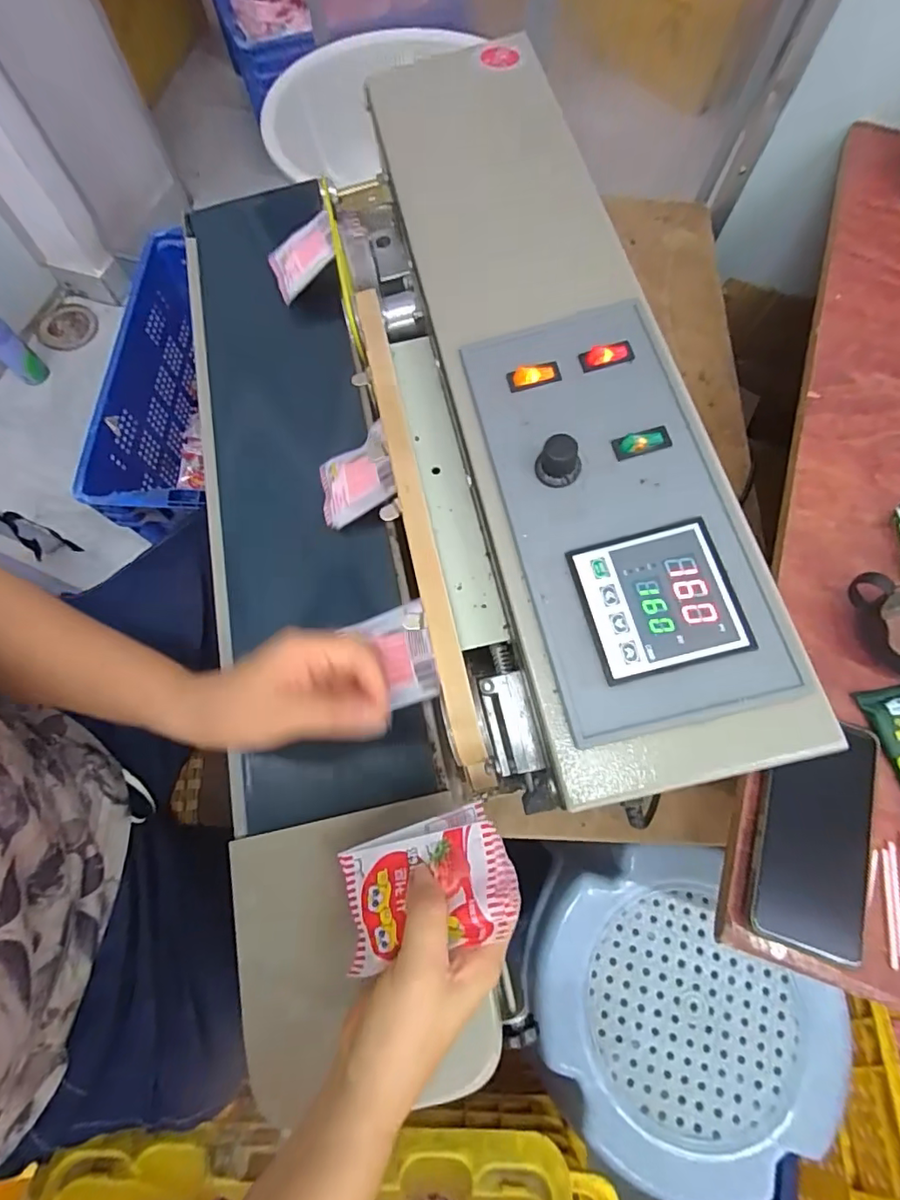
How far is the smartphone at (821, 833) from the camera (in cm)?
38.3
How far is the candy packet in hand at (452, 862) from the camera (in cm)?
29.7
